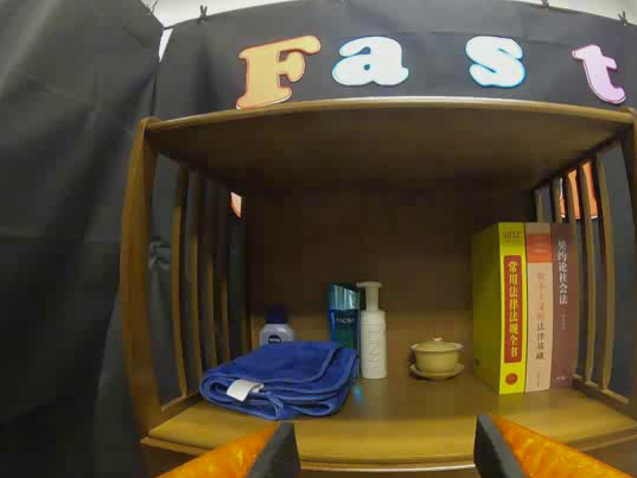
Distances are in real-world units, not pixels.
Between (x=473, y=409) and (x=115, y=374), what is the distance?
0.80 metres

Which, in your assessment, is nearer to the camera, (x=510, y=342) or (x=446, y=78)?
(x=510, y=342)

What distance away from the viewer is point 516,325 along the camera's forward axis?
48.1 cm

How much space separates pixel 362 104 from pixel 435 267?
0.41m

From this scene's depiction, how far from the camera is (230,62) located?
38.34 inches

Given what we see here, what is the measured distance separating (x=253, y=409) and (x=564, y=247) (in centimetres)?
50.6

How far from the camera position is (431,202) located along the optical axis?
714 millimetres

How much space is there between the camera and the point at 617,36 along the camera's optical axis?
0.76 m

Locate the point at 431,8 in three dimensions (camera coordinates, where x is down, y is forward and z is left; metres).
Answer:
(-0.759, 0.885, -0.275)

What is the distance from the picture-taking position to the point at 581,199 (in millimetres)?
475

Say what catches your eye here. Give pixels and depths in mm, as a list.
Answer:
- small bottle [276, 327]: 665 mm
- bench [426, 426]: 388 mm
- lidded cup [438, 356]: 574 mm
- pump bottle [373, 331]: 630 mm
- folded blue towel [278, 380]: 457 mm

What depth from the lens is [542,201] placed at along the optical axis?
0.64 meters

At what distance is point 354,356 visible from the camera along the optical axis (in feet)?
1.75

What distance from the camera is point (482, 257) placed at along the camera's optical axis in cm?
59.8

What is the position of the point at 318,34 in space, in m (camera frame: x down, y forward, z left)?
(-0.643, 0.935, 0.028)

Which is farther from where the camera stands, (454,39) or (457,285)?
(454,39)

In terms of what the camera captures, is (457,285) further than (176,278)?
Yes

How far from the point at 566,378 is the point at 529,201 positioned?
15.69 inches
